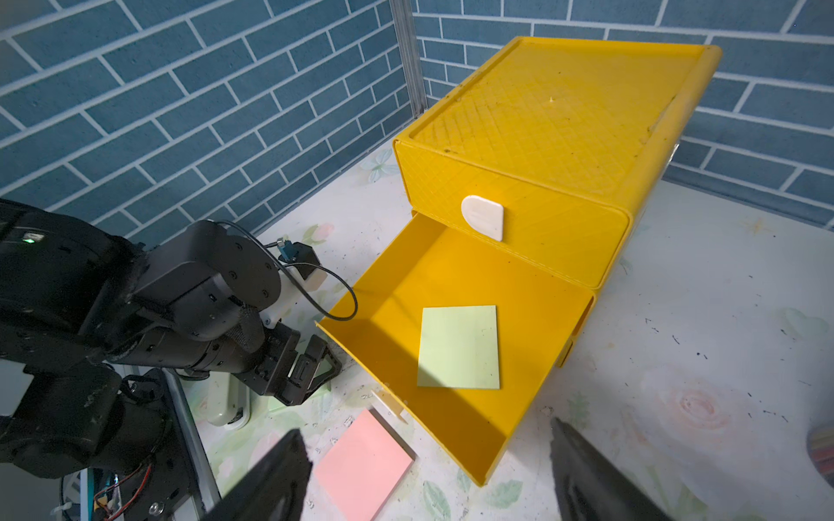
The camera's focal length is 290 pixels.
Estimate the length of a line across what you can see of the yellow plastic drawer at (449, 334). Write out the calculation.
True span ≈ 19.5 cm
Edges: (360, 278), (538, 389)
Apparent span = √((538 − 360)² + (389 − 278)²) = 210 px
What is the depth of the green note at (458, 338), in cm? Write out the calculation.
True span ≈ 7.5 cm
Edges: (458, 307), (458, 387)
Apparent span = 387 − 307 = 80 px
Depth = focal length × true span / apparent span = 290 × 7.5 / 80 = 27.2 cm
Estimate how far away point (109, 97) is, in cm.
42.0
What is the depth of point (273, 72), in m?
0.546
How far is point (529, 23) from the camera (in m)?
0.507
